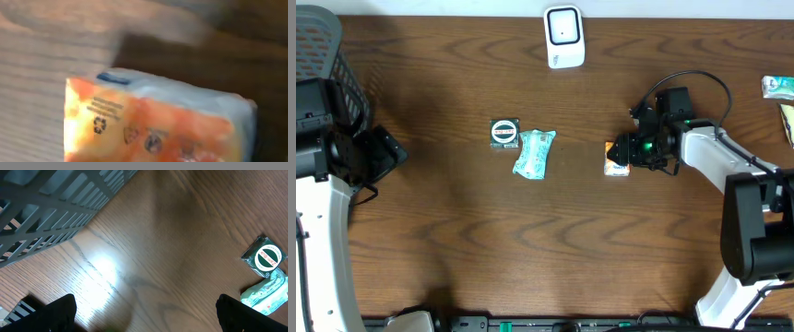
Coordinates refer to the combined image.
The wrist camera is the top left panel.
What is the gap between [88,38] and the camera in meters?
0.11

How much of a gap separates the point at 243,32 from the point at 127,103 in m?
0.04

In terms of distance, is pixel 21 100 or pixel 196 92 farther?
pixel 21 100

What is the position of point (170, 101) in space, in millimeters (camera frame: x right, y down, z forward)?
(7, 5, 76)

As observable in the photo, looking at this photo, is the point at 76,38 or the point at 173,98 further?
the point at 76,38

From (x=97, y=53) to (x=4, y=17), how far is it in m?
0.05

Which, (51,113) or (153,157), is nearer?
(153,157)

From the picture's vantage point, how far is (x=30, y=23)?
125 mm

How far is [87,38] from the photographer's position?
0.370 feet

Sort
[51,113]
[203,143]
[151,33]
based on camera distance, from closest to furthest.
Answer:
[203,143] → [151,33] → [51,113]

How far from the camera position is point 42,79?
0.421 feet

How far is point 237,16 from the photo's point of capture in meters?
0.09

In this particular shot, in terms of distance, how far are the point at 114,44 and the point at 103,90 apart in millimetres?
29

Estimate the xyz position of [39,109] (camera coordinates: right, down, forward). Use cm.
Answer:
(-4.5, 1.2, 13.3)

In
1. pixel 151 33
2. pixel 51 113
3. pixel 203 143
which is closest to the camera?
pixel 203 143

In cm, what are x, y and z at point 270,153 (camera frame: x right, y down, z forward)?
(3.8, 2.2, 9.0)

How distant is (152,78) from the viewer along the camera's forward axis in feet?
0.31

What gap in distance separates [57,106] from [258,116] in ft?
0.26

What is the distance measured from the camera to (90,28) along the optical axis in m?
0.11

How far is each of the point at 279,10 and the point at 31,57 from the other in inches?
3.80

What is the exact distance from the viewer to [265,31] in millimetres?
84

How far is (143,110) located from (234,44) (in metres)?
0.03

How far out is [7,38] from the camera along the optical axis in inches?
5.23
